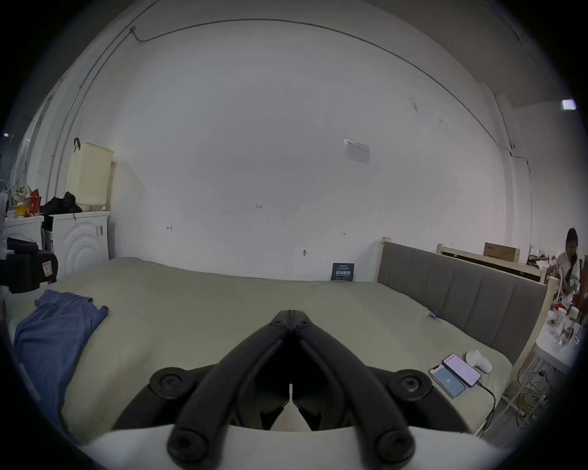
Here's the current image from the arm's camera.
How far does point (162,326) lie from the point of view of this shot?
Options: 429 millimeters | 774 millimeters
429 millimeters
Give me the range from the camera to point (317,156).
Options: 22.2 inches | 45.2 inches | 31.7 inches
45.2 inches
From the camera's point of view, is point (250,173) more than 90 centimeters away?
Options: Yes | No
Yes
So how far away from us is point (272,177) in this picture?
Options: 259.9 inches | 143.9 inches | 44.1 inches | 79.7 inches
44.1 inches
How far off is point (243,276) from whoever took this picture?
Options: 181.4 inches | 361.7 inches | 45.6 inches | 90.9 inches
45.6 inches
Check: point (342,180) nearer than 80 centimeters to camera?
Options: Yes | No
No
